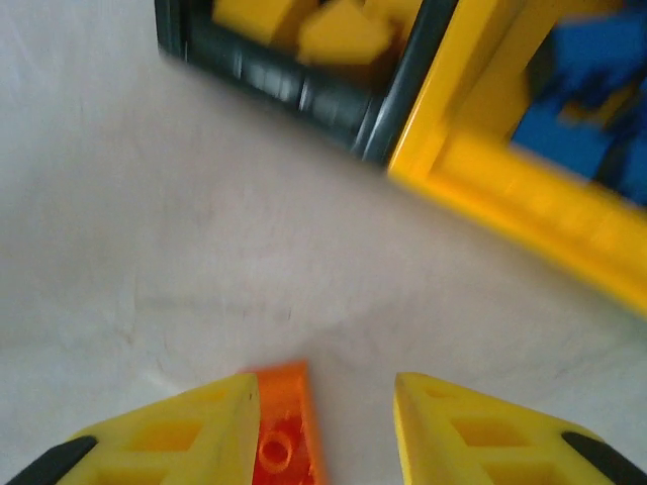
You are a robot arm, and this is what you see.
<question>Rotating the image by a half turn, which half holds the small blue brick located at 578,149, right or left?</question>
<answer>left</answer>
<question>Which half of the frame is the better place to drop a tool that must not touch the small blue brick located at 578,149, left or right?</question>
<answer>left</answer>
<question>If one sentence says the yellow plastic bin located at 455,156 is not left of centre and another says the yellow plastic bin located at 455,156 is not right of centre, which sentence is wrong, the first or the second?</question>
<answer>the second</answer>
